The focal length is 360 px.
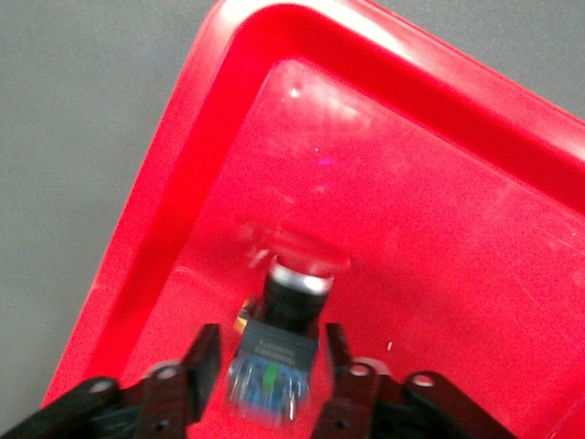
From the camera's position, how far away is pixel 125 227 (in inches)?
6.31

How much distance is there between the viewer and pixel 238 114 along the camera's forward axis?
166 millimetres

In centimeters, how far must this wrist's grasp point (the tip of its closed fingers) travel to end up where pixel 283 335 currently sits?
1.9

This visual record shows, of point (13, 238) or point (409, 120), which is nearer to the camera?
point (409, 120)

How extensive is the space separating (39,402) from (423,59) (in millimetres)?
285

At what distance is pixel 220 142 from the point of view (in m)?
0.168

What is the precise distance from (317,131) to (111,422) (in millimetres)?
136

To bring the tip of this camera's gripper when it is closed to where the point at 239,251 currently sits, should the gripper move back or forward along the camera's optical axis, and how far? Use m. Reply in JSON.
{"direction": "forward", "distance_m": 0.019}

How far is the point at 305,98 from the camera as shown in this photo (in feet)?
0.539

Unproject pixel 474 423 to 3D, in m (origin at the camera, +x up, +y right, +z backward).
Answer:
(-0.051, 0.046, -0.089)

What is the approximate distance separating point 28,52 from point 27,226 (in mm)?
90

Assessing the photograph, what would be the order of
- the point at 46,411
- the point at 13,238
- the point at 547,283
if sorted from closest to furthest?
the point at 46,411 < the point at 547,283 < the point at 13,238

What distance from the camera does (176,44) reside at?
0.544 ft

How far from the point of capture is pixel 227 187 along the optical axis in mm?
177

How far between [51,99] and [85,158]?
3.3cm

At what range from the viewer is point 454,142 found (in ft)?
0.526

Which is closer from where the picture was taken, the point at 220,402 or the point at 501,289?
the point at 501,289

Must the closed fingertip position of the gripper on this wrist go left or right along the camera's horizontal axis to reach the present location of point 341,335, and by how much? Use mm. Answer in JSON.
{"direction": "right", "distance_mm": 29}

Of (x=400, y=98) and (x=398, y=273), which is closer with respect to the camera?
(x=400, y=98)

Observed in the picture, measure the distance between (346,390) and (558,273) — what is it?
0.427 feet

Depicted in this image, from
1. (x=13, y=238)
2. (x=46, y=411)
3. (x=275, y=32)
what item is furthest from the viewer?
(x=13, y=238)

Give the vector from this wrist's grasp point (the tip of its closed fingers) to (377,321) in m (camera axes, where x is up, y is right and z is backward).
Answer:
(0.012, 0.053, -0.019)

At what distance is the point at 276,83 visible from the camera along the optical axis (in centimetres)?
16.4

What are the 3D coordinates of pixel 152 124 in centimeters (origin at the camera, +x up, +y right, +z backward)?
(4.9, -7.1, -17.5)

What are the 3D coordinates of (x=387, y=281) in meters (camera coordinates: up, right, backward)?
(-0.029, 0.046, -0.178)

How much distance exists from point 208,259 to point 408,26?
139 mm

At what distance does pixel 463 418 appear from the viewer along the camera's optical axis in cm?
9.1
